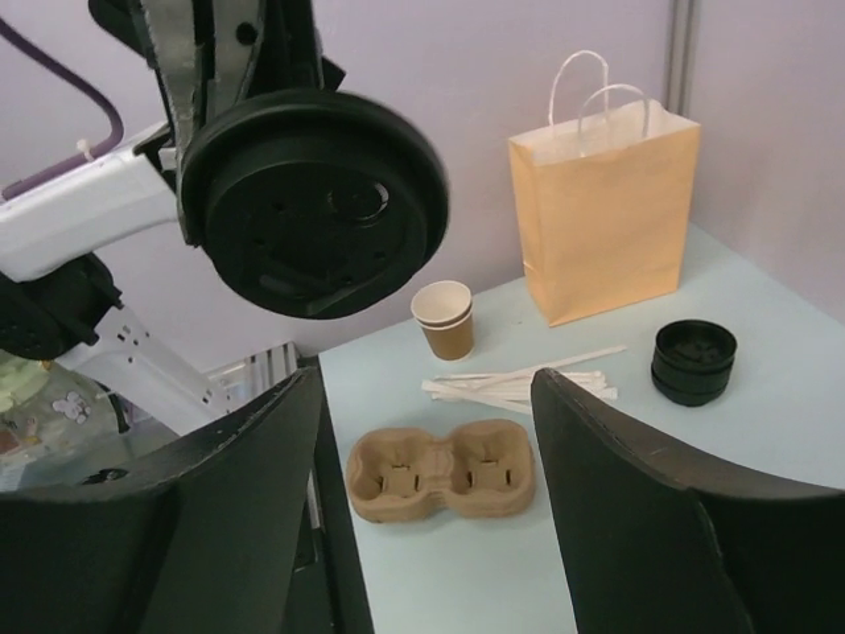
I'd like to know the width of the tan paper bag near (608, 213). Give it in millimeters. 236
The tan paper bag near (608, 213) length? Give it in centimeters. 33.7
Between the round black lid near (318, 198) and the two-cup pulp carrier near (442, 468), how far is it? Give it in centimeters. 47.0
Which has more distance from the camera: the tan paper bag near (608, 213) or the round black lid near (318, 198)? tan paper bag
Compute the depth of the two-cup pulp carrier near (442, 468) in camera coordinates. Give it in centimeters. 58.0
